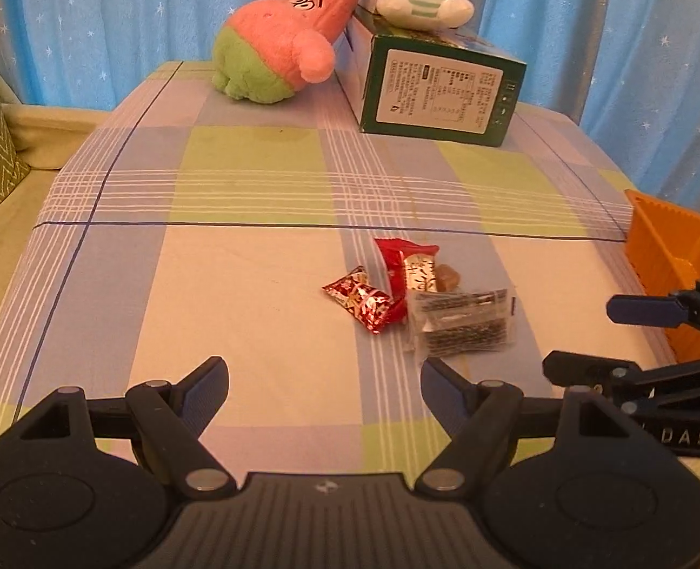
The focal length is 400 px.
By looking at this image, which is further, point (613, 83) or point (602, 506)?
point (613, 83)

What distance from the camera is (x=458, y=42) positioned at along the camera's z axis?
0.418 m

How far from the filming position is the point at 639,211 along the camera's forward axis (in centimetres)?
35.5

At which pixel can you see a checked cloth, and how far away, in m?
(227,259), 0.305 m

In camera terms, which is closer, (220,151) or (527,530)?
(527,530)

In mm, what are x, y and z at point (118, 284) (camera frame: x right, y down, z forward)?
(-174, 1, 270)

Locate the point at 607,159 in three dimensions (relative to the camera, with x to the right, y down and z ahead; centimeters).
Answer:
(47.0, -21.6, 59.7)

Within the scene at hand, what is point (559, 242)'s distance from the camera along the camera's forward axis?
1.296 ft

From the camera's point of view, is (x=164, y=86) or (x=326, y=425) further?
(x=164, y=86)

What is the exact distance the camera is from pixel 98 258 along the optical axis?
281mm

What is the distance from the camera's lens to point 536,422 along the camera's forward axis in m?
0.090

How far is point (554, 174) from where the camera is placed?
1.628 ft

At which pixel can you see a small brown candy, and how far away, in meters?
[447, 276], 0.314 meters

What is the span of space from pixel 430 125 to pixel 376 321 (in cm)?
31.1

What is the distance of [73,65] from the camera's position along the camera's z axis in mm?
814

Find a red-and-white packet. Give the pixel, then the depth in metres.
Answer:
(409, 264), 0.284 metres

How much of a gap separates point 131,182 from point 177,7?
0.633 metres

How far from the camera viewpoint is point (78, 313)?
246 millimetres

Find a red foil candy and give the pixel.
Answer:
(364,299)

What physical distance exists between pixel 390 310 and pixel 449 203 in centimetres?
17.4

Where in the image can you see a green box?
(437, 97)
